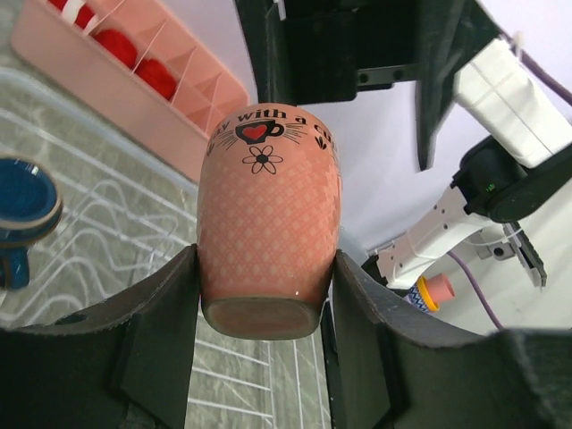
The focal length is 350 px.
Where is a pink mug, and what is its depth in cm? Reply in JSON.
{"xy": [269, 215], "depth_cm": 12.4}
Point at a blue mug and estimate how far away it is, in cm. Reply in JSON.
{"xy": [20, 208], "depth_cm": 21.8}
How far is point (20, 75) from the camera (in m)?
0.39
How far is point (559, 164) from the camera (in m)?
0.37
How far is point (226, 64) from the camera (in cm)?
63.3
